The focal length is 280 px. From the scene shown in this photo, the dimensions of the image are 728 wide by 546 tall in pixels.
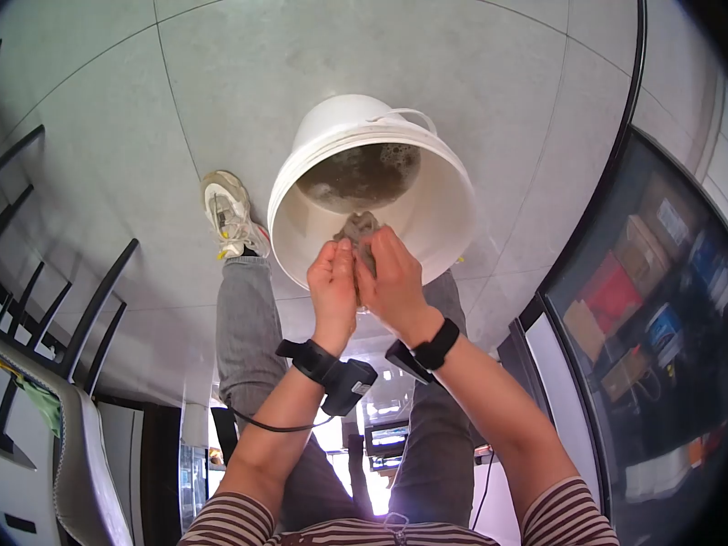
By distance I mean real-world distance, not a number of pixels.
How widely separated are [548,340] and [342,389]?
105.5cm

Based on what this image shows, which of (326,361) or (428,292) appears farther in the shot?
(428,292)

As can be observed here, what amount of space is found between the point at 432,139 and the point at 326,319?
0.734 ft

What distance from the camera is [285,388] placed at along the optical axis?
287 mm

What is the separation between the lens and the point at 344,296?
0.972ft

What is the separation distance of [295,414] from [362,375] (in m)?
0.090

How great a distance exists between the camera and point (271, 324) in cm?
45.9

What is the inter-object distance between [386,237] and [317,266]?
0.273ft

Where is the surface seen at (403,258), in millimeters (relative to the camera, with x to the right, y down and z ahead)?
(43, -15, 300)

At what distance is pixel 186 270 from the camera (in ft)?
2.121

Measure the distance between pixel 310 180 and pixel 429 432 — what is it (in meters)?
0.481

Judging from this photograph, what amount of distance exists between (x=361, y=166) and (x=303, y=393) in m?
0.369

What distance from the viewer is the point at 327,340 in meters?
0.295

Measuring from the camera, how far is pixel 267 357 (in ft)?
1.318

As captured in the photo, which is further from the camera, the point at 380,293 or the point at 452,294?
the point at 452,294

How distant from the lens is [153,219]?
1.694 feet

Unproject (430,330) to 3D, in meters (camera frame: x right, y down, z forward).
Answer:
(0.074, 0.063, 0.301)

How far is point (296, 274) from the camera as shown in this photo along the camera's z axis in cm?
36.6

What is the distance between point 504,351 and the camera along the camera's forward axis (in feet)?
4.495

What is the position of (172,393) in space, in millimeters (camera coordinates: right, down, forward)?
(-1586, 1039, 1786)
